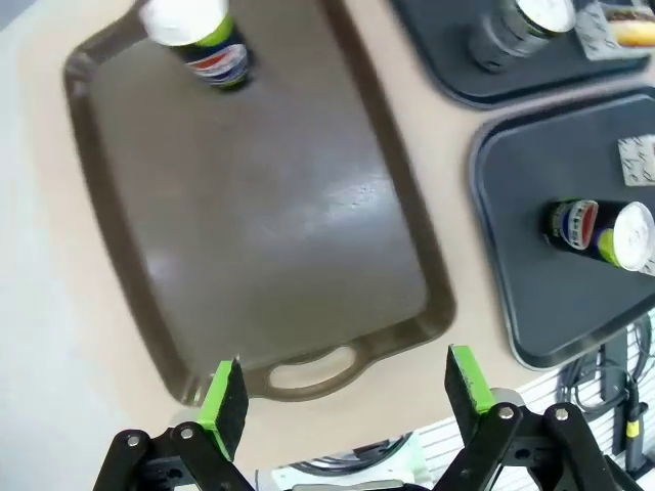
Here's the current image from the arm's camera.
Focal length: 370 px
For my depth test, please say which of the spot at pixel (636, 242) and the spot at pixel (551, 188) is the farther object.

the spot at pixel (551, 188)

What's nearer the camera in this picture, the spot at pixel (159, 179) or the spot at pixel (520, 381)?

the spot at pixel (159, 179)

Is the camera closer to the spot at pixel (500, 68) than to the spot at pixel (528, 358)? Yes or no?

yes

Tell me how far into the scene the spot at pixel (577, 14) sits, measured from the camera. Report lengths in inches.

10.9 in

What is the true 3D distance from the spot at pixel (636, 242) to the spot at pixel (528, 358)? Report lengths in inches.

7.1 in

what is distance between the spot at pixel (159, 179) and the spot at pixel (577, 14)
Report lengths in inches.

18.7 in

